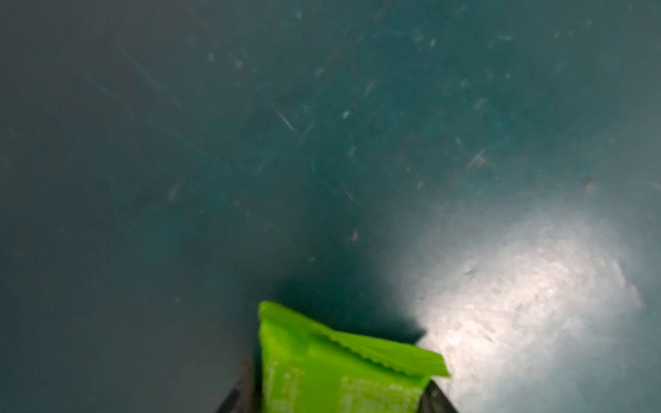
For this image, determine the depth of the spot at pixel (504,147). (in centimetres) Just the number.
8.4
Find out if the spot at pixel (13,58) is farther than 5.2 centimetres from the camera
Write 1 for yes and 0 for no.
1
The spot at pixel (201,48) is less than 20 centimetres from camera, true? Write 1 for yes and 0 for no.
1
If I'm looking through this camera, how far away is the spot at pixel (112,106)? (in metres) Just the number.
0.087
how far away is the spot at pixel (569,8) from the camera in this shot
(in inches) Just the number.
3.2
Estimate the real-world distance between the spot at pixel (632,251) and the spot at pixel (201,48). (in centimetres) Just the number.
13.2
